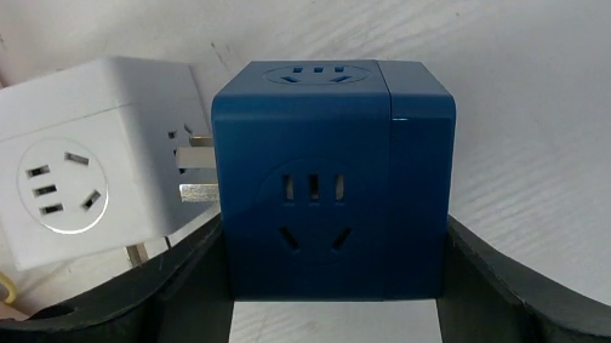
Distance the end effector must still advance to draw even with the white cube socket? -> approx. 1.2 centimeters
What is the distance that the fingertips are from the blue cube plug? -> approx. 3.3 centimeters
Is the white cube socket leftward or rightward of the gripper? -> left
